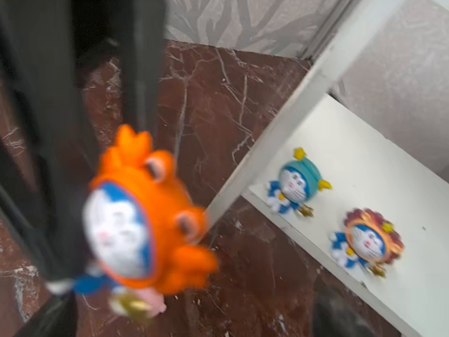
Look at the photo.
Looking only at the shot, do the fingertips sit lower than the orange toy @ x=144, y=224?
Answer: Yes
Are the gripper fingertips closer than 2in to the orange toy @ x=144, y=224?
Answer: Yes
